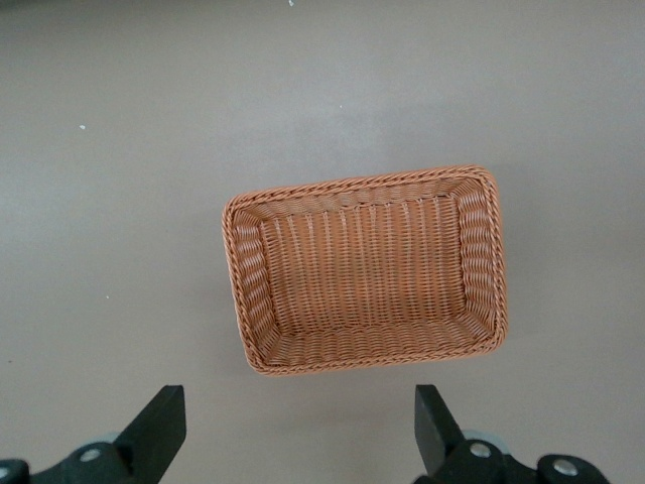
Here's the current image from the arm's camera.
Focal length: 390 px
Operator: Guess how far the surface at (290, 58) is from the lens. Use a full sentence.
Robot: Along the camera's viewing axis, the surface at (290, 58) is 52.3cm out.
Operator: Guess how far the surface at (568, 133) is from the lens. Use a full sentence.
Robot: Along the camera's viewing axis, the surface at (568, 133) is 52.4cm out.
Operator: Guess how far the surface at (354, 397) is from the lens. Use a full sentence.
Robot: Along the camera's viewing axis, the surface at (354, 397) is 58.8cm out.
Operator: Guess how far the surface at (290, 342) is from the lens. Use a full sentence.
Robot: Along the camera's viewing axis, the surface at (290, 342) is 56.4cm out.
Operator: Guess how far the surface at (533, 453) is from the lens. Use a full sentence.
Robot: Along the camera's viewing axis, the surface at (533, 453) is 59.4cm out.
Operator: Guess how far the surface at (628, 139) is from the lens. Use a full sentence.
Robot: Along the camera's viewing axis, the surface at (628, 139) is 52.2cm out.
